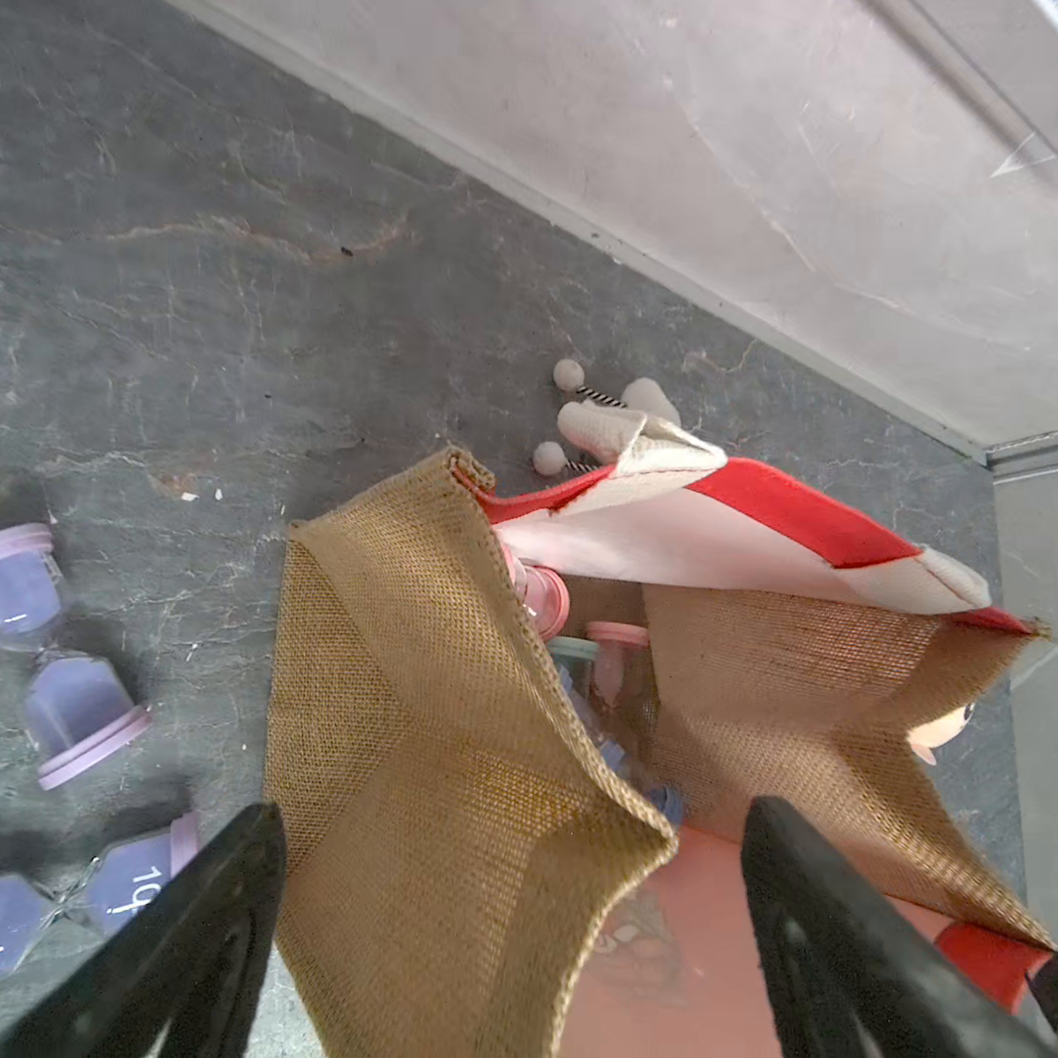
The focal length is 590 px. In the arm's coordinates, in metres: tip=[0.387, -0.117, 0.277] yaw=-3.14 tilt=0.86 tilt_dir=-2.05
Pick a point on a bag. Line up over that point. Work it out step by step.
Bag: pixel (473, 839)
Where the gripper would land: (293, 735)
Offset right in the image ≈ 0.030 m
Offset up in the image ≈ -0.019 m
Image right, in the arm's axes = (cos(yaw), sin(yaw)) = (cos(-3.14), sin(-3.14)) = (-1.000, -0.002)
Image up, in the arm's axes = (-sin(yaw), cos(yaw)) = (0.002, -1.000)
Move = offset right × image right + offset up × image up = 0.030 × (-1.000, -0.002) + (-0.019) × (0.002, -1.000) = (-0.030, 0.019) m
Target = tip + move = (0.387, -0.117) + (-0.030, 0.019) = (0.357, -0.098) m
Length of the move = √((-0.030)² + 0.019²) = 0.036 m
Lined up to begin with (within 0.02 m)? 0.036 ≥ 0.02, so no
